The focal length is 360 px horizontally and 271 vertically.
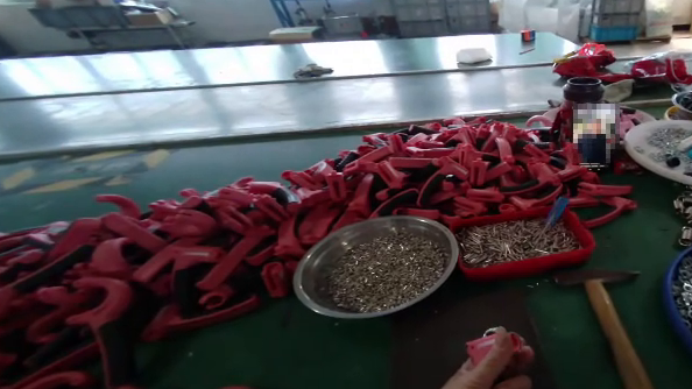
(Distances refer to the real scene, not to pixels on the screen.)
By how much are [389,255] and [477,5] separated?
219.23 inches

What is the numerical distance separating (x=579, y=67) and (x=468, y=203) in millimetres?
975

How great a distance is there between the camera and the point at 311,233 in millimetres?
555

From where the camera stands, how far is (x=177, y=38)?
5.979 metres

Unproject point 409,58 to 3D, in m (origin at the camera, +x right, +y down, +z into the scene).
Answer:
(0.913, -2.837, 5.796)

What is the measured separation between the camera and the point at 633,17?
3784 millimetres

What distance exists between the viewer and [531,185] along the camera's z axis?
0.516 metres

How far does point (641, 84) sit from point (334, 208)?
3.344ft

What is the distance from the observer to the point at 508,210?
0.485 m

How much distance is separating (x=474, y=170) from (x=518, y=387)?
360mm

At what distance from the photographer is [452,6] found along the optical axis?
15.089 feet

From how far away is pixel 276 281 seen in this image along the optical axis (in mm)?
520

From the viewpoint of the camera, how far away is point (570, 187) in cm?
52.1

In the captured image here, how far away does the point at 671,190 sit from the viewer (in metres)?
0.471

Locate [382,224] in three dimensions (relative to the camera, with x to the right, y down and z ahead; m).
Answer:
(0.046, 0.053, 0.504)

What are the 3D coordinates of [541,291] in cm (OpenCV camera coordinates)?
(22.1, 16.0, 39.3)
